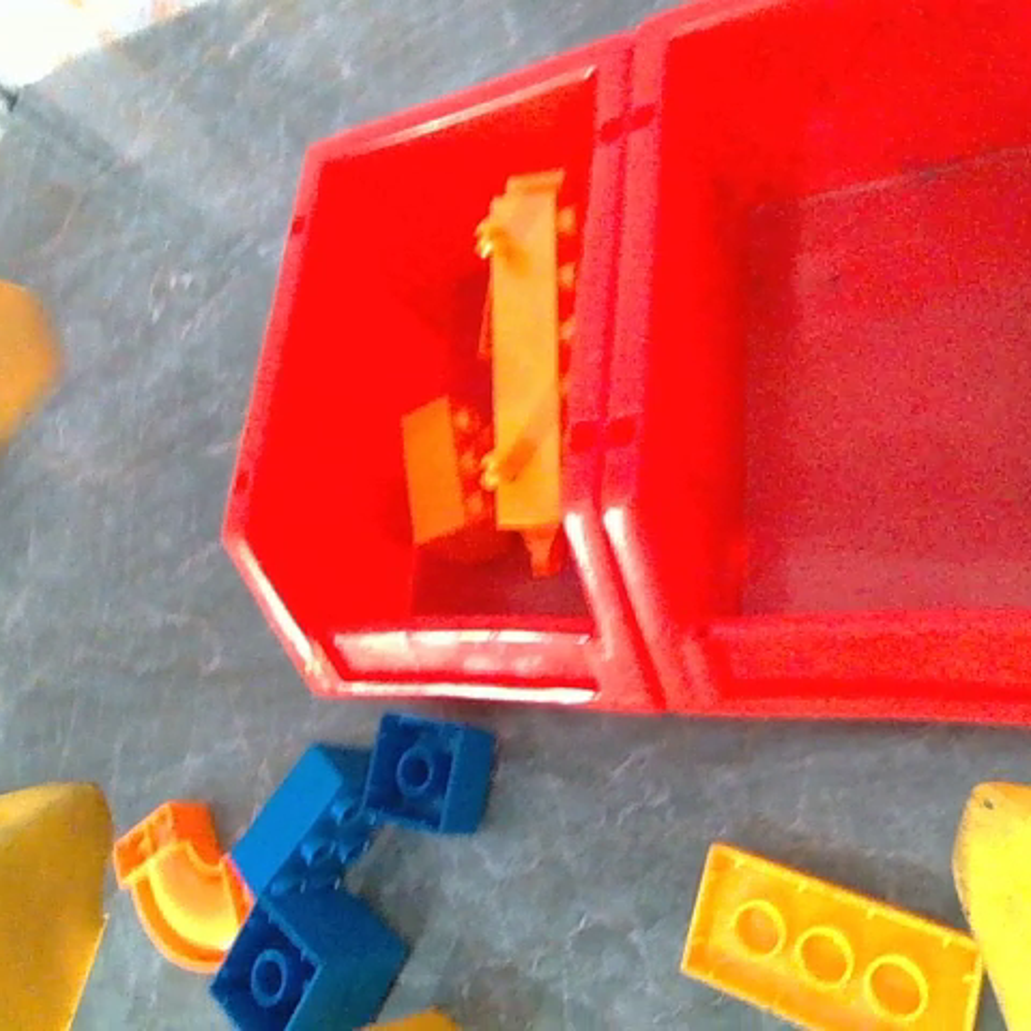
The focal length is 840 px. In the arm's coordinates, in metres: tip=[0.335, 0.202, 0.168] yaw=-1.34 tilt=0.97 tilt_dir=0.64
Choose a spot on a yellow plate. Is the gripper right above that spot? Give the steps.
Yellow plate: at (830, 946)
Going straight down, the gripper lands at: (830, 844)
Error right in the image ≈ 0.000 m
Error up in the image ≈ -0.023 m
Image right, in the arm's axes = (cos(yaw), sin(yaw)) = (cos(-1.34), sin(-1.34)) = (0.229, -0.973)
Image up, in the arm's axes = (-sin(yaw), cos(yaw)) = (0.973, 0.229)
Move = error right · image right + error up · image up = 0.000 · (0.229, -0.973) + (-0.023) · (0.973, 0.229) = (-0.022, -0.005) m
Target = tip + move = (0.335, 0.202) + (-0.022, -0.005) = (0.313, 0.197) m
Length of the move = √((-0.022)² + (-0.005)²) = 0.023 m
Lined up (within 0.02 m)? 0.023 ≥ 0.02, so no
